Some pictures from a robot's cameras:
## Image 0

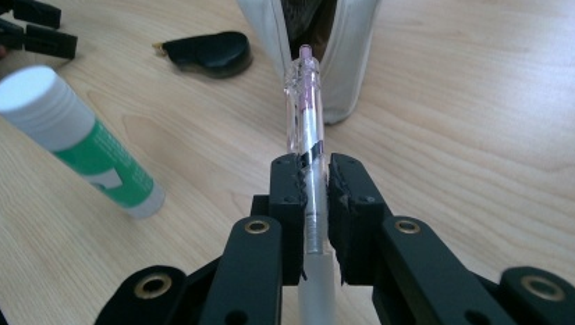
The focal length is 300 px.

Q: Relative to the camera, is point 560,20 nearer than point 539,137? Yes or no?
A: No.
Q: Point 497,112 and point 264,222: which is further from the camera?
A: Point 497,112.
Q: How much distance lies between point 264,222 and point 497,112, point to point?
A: 7.8 inches.
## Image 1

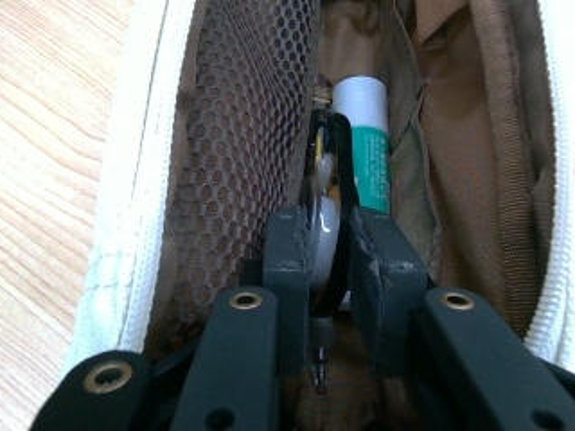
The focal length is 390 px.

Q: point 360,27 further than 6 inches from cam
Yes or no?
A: Yes.
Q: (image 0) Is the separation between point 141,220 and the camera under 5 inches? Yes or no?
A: No.
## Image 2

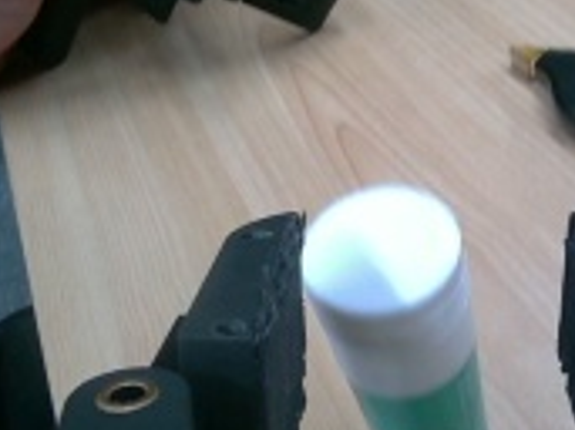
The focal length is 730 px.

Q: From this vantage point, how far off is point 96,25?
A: 15.3 inches.
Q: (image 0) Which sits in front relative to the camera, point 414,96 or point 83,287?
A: Point 83,287.
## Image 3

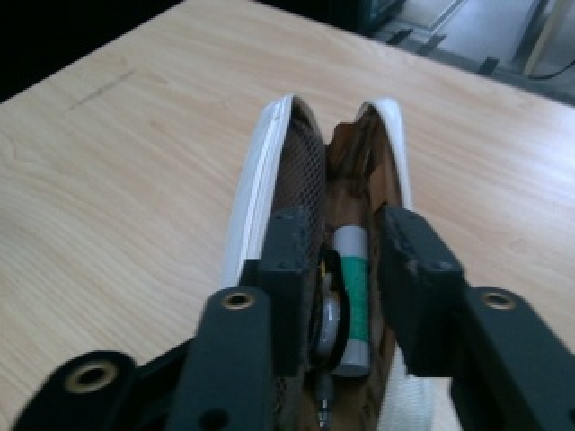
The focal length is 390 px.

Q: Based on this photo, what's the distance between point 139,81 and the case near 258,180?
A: 12.6 inches.
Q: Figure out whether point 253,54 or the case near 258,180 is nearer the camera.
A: The case near 258,180.
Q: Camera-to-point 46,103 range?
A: 17.0 inches.
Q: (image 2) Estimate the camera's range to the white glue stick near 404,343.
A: 4.4 inches.
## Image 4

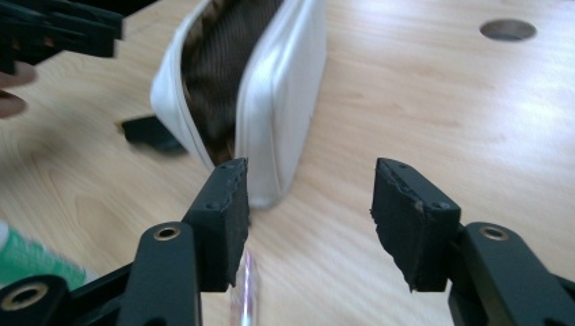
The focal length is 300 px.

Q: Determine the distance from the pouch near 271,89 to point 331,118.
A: 5.0 inches.
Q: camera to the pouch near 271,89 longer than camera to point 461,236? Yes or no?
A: Yes.
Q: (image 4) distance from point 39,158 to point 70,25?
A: 6.2 inches.
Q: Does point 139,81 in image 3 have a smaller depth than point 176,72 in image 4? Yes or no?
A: No.
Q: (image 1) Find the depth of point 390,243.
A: 3.2 inches.
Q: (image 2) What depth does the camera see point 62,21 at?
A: 13.8 inches.
